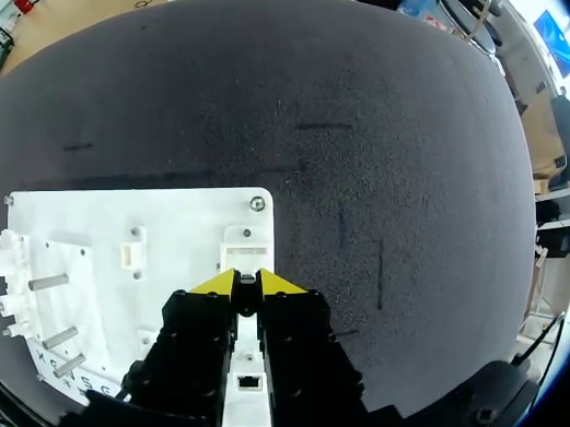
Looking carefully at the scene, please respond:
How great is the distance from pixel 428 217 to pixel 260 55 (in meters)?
0.20

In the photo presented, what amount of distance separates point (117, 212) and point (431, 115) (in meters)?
0.29

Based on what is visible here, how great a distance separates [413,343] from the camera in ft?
0.56

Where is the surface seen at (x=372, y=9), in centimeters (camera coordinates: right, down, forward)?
(11.8, -24.0, 18.3)

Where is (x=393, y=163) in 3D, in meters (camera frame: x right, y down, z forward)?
(0.089, -0.039, 0.172)

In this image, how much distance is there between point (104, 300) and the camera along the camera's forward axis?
0.13 metres

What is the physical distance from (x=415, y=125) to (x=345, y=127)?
0.07 m

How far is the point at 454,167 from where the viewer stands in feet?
0.60

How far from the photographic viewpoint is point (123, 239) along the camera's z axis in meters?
0.14

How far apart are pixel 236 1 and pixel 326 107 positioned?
0.16 metres

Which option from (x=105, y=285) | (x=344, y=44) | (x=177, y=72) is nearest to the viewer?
(x=105, y=285)

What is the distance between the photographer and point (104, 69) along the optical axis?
0.467ft

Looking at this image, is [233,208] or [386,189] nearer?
[233,208]

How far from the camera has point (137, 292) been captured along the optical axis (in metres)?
0.14

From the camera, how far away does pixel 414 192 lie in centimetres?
17.3

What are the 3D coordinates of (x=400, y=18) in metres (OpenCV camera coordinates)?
(0.162, -0.240, 0.188)

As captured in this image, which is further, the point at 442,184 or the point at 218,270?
the point at 442,184

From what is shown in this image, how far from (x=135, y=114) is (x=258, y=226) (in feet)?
0.45

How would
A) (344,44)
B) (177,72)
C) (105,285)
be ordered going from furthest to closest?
(344,44), (177,72), (105,285)

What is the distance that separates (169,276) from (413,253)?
0.614 feet

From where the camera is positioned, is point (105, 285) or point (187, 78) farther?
point (187, 78)

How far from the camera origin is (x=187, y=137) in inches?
6.01

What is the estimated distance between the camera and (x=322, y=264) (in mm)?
161
